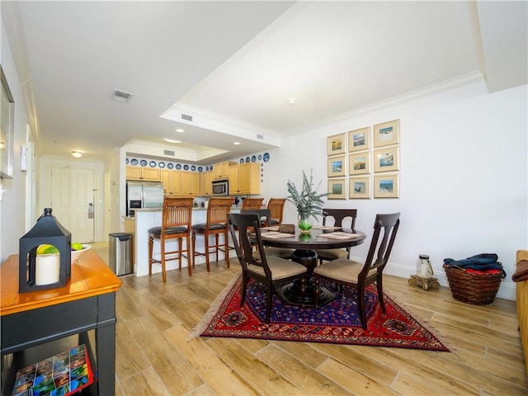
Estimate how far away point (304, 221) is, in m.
2.457
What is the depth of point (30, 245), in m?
0.936
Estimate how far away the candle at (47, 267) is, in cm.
93.1
